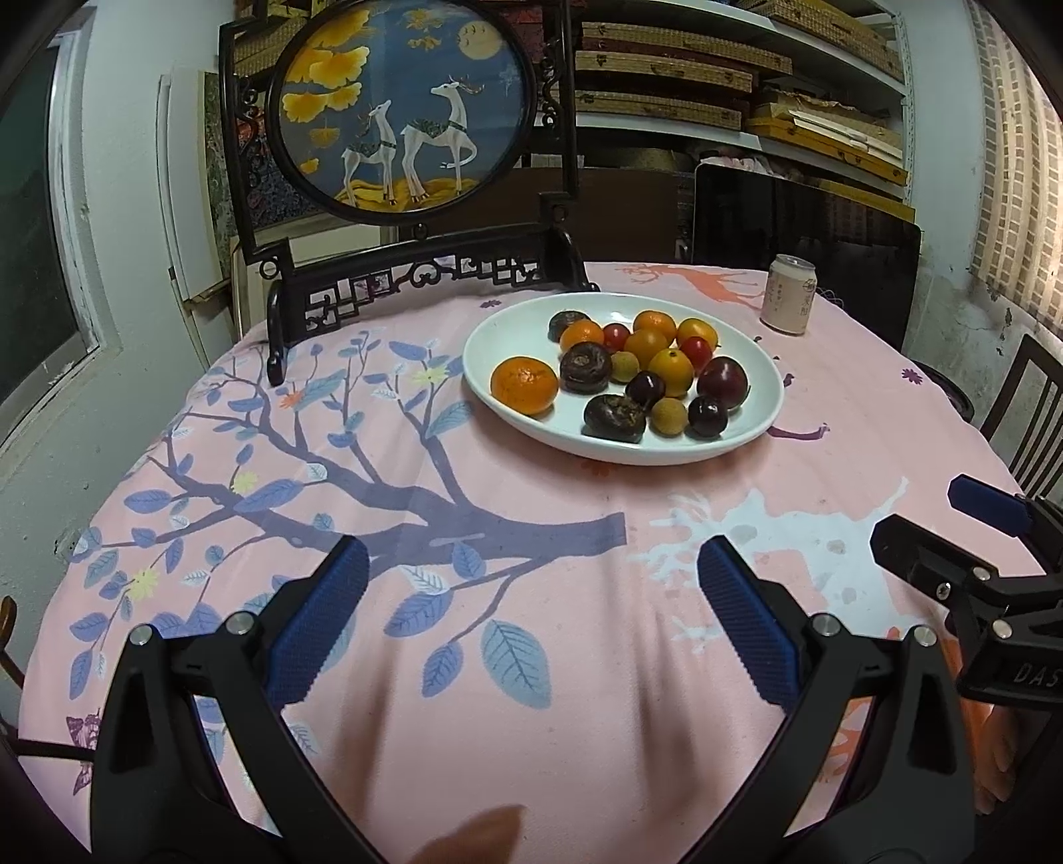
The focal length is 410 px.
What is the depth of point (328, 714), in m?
0.13
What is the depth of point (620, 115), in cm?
91.0
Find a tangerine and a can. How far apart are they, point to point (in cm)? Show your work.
Tangerine: pixel (522, 382), depth ~ 26.8 cm
Can: pixel (791, 277), depth ~ 38.8 cm
Offset in the image plane ~ 34.4 cm
Depth offset = 38.8 - 26.8 = 12.0 cm
Straight-line distance = sqrt(offset in the image plane**2 + depth offset**2) = sqrt(34.4**2 + 12.0**2) = 36.4 cm
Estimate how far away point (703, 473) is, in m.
0.25
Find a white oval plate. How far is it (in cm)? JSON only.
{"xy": [515, 331], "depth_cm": 37.1}
